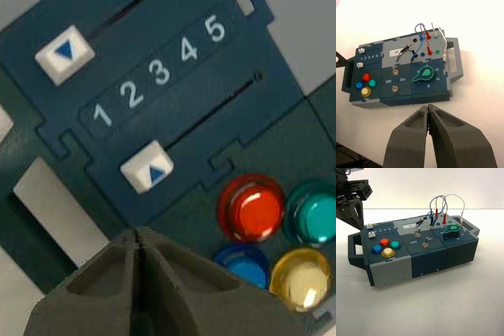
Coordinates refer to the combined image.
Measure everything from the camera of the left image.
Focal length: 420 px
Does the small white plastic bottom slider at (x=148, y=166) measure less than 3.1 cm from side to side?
Yes.
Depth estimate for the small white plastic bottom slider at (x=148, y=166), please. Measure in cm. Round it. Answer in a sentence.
The estimated depth of the small white plastic bottom slider at (x=148, y=166) from the camera is 17 cm.
